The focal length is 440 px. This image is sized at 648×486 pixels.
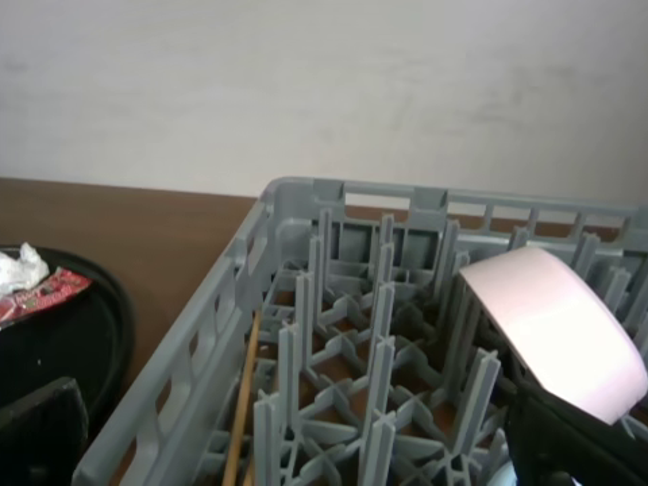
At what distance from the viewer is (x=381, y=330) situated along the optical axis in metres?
0.302

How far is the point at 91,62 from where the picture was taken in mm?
586

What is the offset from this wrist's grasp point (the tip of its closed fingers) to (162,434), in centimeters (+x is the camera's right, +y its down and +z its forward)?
(-7.1, 5.9, 11.4)

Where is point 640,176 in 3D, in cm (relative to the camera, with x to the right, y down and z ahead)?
(40.3, -8.6, 58.9)

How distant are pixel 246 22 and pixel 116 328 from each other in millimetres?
406

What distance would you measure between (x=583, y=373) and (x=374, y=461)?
114 millimetres

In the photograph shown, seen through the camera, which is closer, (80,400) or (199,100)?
(80,400)

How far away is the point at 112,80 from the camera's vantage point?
594 mm

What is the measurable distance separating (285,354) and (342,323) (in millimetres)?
144

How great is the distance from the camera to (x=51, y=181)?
2.221 feet

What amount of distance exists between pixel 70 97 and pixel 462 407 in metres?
0.649

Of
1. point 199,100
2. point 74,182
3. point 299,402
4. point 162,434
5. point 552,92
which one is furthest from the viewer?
point 74,182

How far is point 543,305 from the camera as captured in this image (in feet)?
0.780

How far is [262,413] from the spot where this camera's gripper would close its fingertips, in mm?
117

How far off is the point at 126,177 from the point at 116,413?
1.835ft

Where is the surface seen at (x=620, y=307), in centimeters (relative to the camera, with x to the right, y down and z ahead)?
(26.1, 5.7, 40.7)

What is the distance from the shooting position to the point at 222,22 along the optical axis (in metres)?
0.549

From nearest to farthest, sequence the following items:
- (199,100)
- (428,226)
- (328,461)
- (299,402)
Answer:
(328,461) < (299,402) < (428,226) < (199,100)

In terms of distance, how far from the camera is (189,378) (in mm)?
239

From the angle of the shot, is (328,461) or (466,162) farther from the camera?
(466,162)

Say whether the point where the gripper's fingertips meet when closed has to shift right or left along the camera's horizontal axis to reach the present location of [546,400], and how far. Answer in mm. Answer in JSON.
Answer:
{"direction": "right", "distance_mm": 48}

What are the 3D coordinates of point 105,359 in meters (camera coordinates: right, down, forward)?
(-0.176, 0.094, 0.340)

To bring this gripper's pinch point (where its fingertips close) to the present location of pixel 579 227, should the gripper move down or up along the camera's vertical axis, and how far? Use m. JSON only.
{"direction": "up", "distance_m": 0.049}

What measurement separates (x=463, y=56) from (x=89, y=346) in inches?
20.40

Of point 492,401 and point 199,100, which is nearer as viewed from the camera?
point 492,401

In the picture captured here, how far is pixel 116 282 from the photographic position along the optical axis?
40.1cm

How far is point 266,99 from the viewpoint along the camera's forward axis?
588mm
